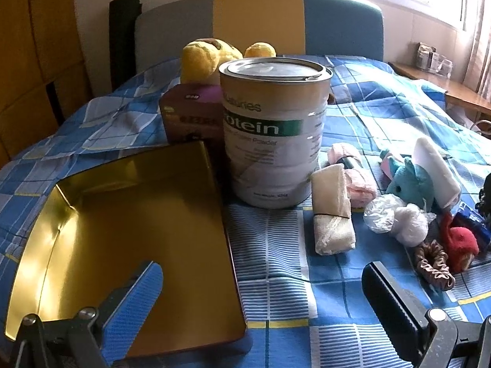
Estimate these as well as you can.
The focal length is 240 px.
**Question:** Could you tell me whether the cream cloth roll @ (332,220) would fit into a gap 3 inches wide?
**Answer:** yes

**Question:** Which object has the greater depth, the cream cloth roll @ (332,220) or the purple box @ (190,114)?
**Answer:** purple box

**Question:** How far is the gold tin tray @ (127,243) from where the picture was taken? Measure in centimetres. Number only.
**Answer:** 26.2

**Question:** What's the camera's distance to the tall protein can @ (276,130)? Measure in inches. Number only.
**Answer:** 9.1

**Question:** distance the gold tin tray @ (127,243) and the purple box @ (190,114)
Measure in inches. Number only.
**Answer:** 7.4

